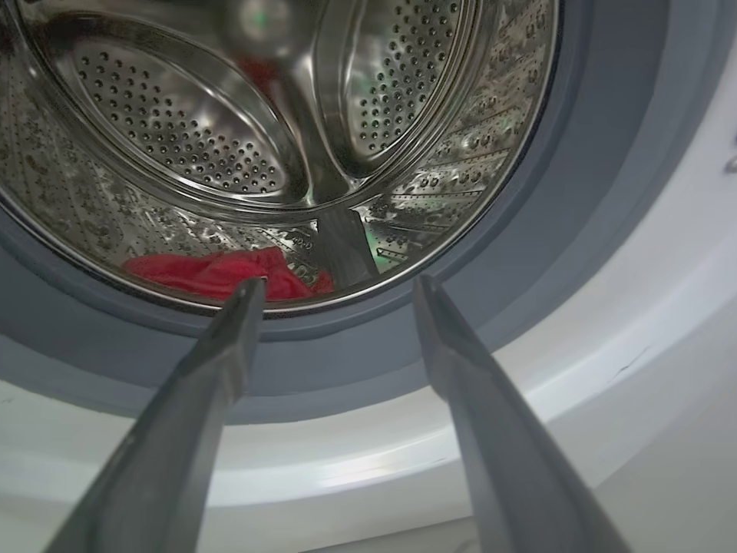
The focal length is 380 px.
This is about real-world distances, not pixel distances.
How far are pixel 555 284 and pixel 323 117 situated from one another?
40.6cm

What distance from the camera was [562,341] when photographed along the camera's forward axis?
0.246m

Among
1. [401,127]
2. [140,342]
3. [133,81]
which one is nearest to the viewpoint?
[140,342]

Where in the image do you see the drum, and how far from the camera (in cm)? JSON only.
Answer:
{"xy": [177, 137], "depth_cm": 48.5}

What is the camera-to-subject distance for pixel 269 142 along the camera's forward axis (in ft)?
1.672

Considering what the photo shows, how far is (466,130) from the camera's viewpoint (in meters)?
0.481

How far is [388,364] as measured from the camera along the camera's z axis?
0.234m

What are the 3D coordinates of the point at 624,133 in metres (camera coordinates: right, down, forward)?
(0.105, -0.059, 0.156)

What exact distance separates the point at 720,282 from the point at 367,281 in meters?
0.215

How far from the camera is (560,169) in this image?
0.196 meters

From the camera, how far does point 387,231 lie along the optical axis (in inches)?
19.91

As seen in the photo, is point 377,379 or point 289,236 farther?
point 289,236

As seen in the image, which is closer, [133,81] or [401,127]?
[133,81]

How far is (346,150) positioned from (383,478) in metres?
0.424

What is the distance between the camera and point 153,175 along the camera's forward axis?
50.4 cm

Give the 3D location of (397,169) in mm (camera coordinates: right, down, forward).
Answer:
(42, -159, 560)

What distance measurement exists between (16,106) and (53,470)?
1.164 ft

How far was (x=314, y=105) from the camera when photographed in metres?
0.488
